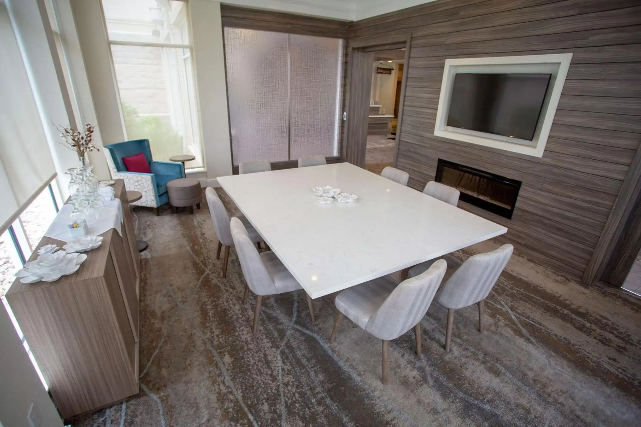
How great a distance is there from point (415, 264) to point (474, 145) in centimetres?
256

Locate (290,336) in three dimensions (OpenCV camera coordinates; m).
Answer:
(-0.22, 0.87, 2.19)

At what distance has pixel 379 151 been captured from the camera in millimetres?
8391

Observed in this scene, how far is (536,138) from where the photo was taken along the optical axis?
3.16m

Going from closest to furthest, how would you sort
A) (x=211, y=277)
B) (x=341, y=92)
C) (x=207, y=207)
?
(x=211, y=277) < (x=207, y=207) < (x=341, y=92)

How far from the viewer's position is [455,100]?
12.9 ft

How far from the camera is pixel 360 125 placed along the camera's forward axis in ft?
20.2

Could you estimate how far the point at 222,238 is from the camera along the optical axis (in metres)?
2.63

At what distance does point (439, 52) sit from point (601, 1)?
5.63ft

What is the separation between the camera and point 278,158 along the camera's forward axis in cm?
589

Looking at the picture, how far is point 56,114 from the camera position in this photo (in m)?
2.54

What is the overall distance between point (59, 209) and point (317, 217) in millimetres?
2319

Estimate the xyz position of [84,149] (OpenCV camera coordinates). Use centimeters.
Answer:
(-171, -46, 223)

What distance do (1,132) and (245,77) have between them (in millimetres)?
3774

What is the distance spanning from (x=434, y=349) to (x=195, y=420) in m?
1.53

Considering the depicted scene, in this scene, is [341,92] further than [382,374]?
Yes

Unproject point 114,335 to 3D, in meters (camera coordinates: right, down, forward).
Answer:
(-1.04, 0.62, 1.56)

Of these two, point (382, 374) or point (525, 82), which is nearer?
point (382, 374)

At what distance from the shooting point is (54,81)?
8.12 ft

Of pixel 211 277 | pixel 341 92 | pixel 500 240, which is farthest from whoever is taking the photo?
pixel 341 92

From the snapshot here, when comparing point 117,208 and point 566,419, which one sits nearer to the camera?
point 566,419

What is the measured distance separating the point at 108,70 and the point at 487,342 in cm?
541

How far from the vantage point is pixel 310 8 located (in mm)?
5102
